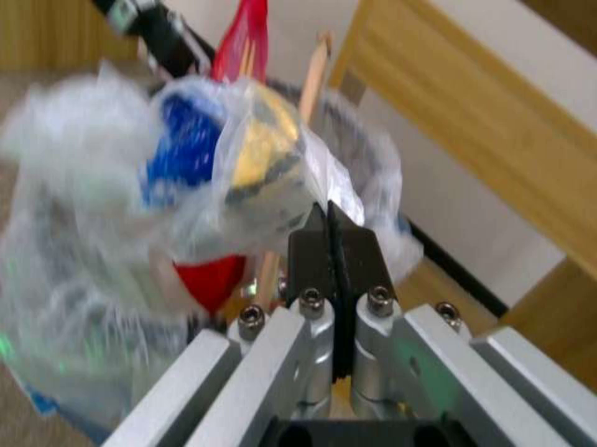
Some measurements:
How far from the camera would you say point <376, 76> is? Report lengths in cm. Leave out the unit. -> 33.7
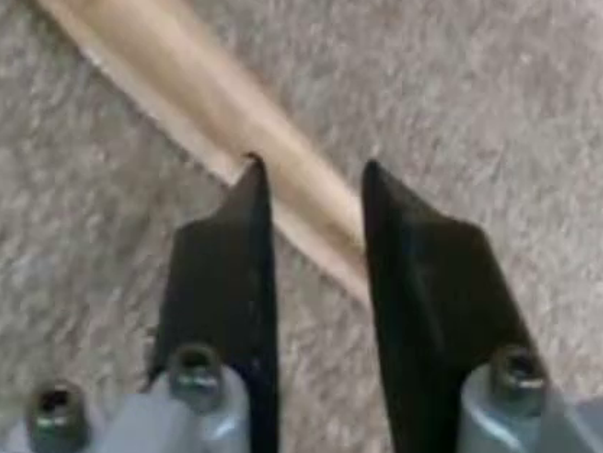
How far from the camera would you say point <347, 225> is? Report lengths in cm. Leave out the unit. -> 19.0
